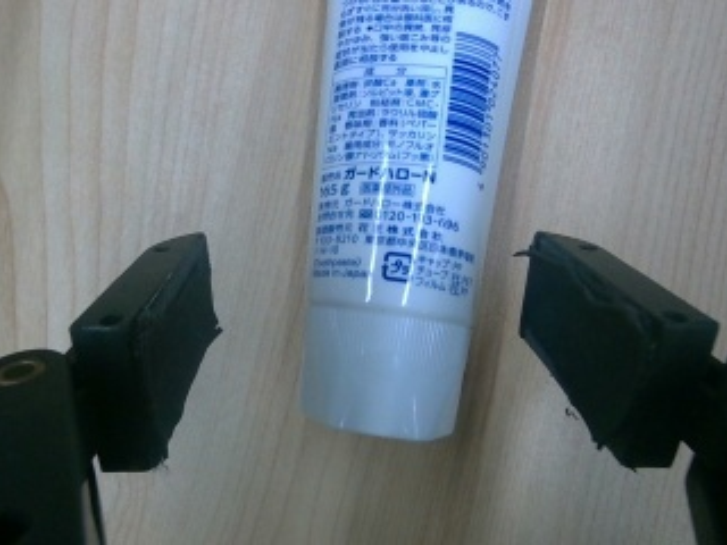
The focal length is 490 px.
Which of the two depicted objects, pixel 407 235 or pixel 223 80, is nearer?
pixel 407 235

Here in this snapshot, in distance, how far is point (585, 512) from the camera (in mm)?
136

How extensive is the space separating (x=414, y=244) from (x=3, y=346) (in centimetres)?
13.5

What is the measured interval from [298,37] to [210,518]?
0.471 feet

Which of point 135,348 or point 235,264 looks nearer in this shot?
point 135,348

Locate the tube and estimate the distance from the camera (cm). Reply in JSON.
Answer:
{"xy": [398, 228], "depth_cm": 10.3}

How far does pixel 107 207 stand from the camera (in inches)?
5.70

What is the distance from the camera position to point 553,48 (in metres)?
0.136

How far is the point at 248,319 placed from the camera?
142 millimetres

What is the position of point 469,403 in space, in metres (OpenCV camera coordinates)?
(0.029, 0.036, 0.138)

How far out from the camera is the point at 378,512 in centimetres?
14.0

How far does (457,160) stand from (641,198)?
0.197 ft

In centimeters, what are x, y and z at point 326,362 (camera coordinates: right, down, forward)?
(-0.8, 2.0, 10.7)

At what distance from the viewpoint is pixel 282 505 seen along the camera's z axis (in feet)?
0.467

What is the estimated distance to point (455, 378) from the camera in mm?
109

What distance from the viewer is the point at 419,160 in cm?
10.6

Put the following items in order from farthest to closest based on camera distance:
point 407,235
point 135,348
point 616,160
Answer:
point 616,160
point 407,235
point 135,348

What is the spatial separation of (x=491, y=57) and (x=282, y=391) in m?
0.103
